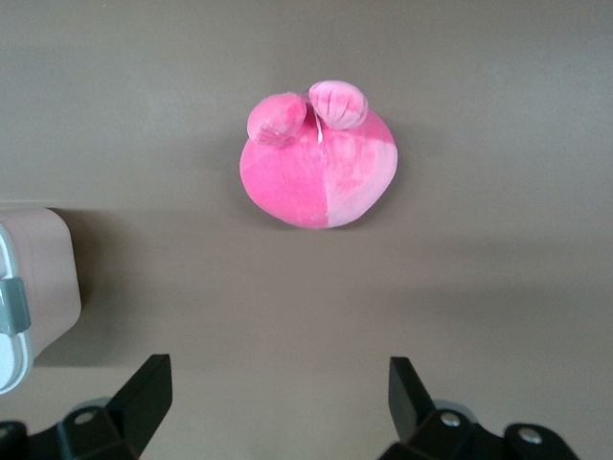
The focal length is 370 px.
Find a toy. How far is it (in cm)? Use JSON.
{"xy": [320, 155], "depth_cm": 37.1}
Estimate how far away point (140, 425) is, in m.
0.123
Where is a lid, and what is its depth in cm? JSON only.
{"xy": [15, 347], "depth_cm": 42.9}
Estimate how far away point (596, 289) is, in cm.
52.3
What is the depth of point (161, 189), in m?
0.532
